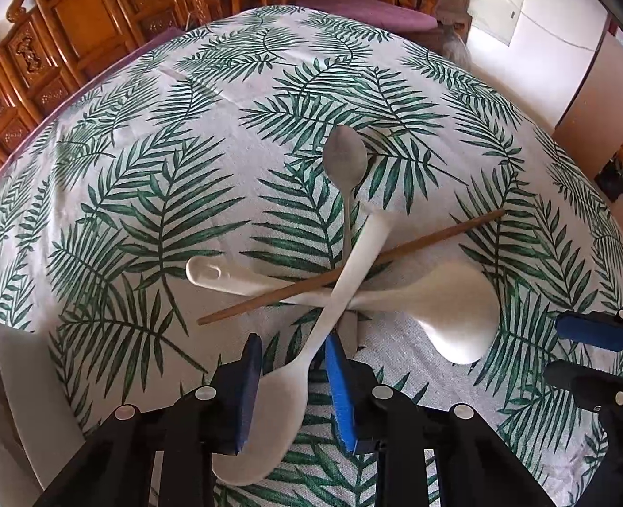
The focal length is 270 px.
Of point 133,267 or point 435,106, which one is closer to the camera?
point 133,267

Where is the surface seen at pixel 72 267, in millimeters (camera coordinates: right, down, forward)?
(-180, 6, 147)

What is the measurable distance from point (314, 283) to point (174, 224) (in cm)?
9.8

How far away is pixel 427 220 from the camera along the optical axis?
0.516 feet

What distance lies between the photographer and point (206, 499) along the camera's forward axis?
0.037 meters

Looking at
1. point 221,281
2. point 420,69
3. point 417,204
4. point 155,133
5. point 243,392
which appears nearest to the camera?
point 243,392

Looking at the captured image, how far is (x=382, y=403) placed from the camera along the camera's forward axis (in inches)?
2.80

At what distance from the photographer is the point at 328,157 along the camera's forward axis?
168 millimetres

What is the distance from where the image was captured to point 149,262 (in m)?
0.147

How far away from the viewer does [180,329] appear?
13.0 centimetres

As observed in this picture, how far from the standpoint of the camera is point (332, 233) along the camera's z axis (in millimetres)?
154

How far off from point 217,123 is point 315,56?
15.2 cm

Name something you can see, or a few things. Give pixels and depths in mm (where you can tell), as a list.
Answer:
- brown chopstick (427,237): 152 mm
- grey spoon (345,153): 166 mm
- leaf-print tablecloth (161,159): 186 mm
- white container (15,392)
- long white spoon (366,256): 136 mm
- white rice paddle (448,310): 114 mm

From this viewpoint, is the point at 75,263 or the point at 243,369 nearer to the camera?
the point at 243,369

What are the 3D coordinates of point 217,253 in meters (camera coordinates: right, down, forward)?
(-0.054, 0.000, 0.149)

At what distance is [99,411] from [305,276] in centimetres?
15.3

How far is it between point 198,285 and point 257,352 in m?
0.060

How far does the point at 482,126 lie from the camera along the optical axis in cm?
20.4
